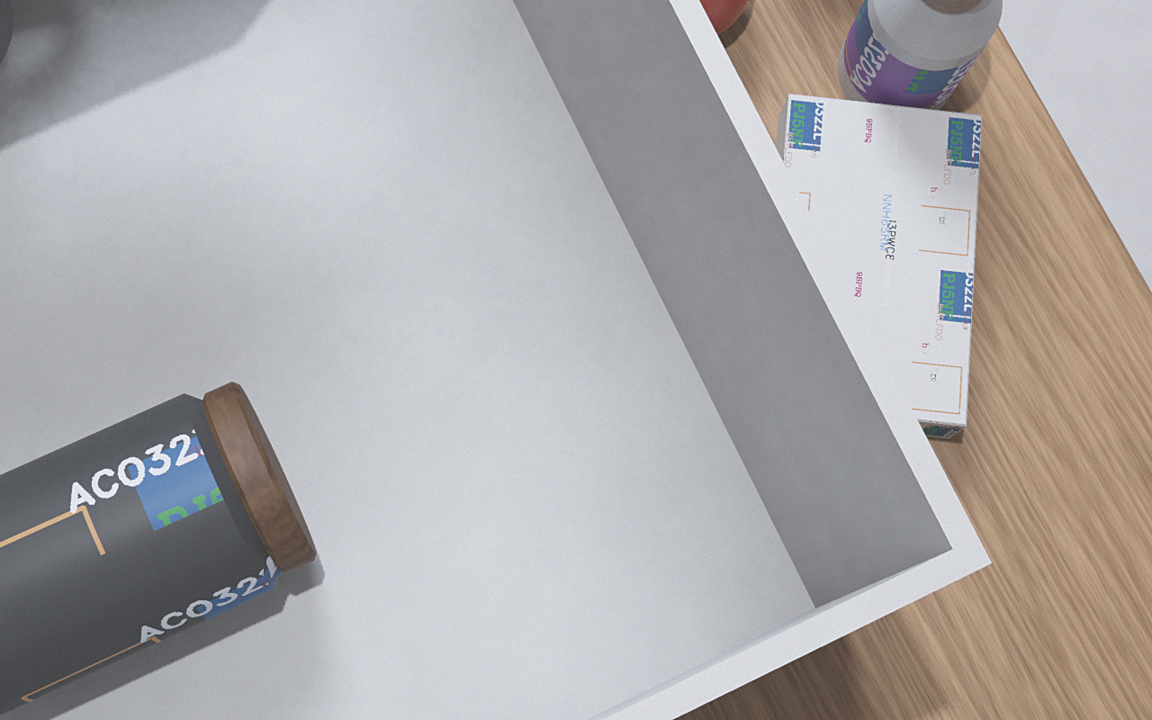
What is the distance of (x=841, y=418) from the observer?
0.546 metres

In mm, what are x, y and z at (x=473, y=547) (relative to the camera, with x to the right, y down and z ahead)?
(-41, 76, 706)

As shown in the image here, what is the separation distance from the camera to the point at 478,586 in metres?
0.702

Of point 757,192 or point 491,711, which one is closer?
point 757,192

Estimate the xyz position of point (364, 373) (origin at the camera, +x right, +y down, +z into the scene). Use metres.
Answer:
(-0.087, 0.005, 0.719)

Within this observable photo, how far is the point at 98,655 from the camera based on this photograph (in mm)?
636

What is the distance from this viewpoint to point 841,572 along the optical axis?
0.637 metres

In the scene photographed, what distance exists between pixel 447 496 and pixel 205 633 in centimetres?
11.0

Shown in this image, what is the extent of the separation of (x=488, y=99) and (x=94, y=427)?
0.213 metres

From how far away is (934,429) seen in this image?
712mm

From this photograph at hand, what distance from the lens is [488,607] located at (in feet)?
2.299

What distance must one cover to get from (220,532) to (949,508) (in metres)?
0.267

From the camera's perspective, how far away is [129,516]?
62.1cm

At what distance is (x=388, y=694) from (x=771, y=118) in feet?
0.955

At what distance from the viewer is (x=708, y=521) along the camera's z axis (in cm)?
71.2

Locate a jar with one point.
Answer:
(139, 538)

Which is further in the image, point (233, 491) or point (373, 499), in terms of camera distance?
point (373, 499)

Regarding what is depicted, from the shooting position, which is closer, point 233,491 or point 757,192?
point 757,192
